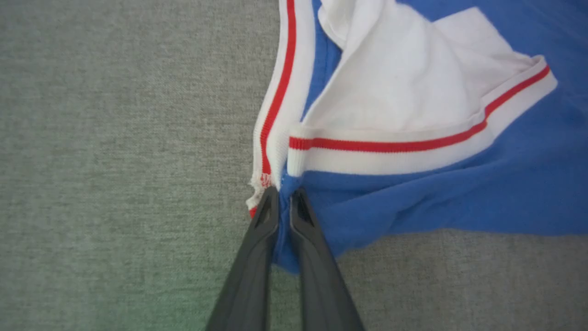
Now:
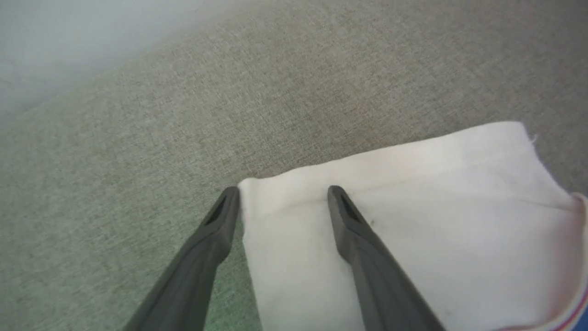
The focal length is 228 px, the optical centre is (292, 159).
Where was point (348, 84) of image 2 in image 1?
out of view
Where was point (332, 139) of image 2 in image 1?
out of view
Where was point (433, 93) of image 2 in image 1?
out of view
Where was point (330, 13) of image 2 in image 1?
out of view
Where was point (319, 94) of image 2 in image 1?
out of view
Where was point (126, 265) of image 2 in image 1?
out of view
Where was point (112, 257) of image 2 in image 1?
out of view
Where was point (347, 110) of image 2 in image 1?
out of view
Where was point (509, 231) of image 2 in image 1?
out of view
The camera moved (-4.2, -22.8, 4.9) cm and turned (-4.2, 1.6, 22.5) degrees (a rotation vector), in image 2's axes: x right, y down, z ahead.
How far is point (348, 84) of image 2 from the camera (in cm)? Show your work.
In image 1: out of view, so can't triangulate
Depth ~ 13.8 cm
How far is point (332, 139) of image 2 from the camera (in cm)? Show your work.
In image 1: out of view, so can't triangulate
Depth ~ 12.6 cm
